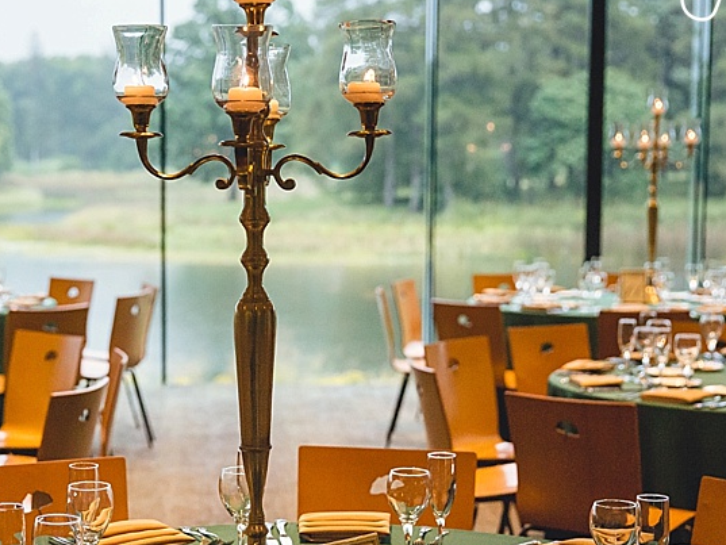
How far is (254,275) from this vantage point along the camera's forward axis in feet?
7.30

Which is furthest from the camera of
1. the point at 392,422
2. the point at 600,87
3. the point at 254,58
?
the point at 600,87

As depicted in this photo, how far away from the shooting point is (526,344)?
238 inches

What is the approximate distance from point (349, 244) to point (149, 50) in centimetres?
842

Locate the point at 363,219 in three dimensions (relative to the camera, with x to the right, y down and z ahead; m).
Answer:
(0.00, -0.42, 10.73)

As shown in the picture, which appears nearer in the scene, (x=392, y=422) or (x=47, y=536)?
(x=47, y=536)

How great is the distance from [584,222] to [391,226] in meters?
1.51

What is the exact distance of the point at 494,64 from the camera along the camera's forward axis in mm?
10211

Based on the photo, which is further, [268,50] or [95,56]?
[95,56]

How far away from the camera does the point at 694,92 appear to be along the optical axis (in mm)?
10161

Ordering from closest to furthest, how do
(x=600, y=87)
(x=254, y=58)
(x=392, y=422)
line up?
(x=254, y=58) → (x=392, y=422) → (x=600, y=87)

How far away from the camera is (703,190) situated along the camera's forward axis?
10.3 m

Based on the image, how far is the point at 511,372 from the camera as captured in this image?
7495mm

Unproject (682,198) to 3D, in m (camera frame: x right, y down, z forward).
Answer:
(2.41, -0.56, 10.29)

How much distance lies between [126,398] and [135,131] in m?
7.34

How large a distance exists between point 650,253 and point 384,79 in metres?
6.58

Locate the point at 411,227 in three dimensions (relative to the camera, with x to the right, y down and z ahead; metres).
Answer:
(0.38, -0.35, 10.52)

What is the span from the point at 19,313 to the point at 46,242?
12.2ft

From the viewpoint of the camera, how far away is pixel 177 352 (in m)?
10.3

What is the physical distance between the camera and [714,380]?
525 centimetres

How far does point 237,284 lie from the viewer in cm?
1058

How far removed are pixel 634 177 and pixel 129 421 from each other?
421 cm
